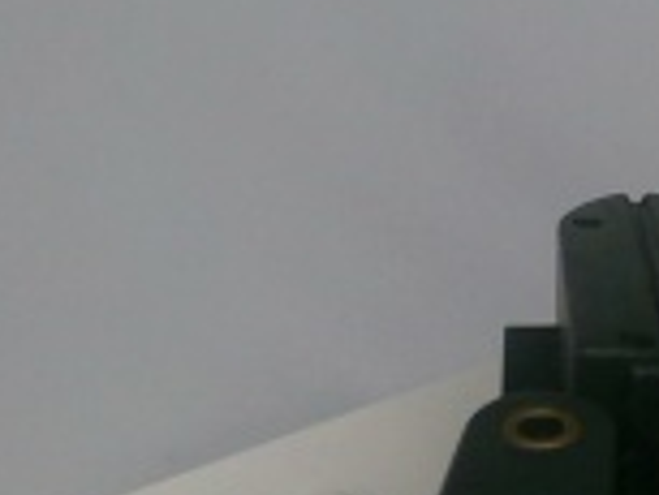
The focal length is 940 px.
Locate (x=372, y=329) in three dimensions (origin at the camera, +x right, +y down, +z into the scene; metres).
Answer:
(0.008, 0.014, 0.165)

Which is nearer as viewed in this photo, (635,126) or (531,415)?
(531,415)

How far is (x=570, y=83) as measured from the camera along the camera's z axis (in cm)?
18.3

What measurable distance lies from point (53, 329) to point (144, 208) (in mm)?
26

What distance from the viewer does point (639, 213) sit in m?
0.094

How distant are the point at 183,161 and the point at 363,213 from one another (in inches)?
1.45

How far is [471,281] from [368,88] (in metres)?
0.048

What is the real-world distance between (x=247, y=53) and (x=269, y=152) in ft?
0.083

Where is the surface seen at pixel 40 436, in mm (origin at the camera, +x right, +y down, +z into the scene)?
(-45, 31, 166)

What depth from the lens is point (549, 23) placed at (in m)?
0.190

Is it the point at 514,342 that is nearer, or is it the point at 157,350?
the point at 514,342

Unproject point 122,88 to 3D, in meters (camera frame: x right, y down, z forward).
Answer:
(-0.039, -0.032, 0.198)

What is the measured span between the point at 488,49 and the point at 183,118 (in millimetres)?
62

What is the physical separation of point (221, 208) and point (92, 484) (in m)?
0.052

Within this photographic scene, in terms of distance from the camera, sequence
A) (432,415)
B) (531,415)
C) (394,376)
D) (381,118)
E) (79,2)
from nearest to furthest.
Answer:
(531,415) → (432,415) → (394,376) → (381,118) → (79,2)

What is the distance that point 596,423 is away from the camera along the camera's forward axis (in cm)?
6.9

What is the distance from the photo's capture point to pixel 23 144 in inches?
7.66

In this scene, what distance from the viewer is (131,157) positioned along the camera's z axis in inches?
7.46

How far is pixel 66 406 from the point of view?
0.168 meters

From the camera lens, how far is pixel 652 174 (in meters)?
0.171

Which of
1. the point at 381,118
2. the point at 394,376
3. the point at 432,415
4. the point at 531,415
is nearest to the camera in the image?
the point at 531,415

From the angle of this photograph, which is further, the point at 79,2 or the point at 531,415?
the point at 79,2

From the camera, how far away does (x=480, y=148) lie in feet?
0.586
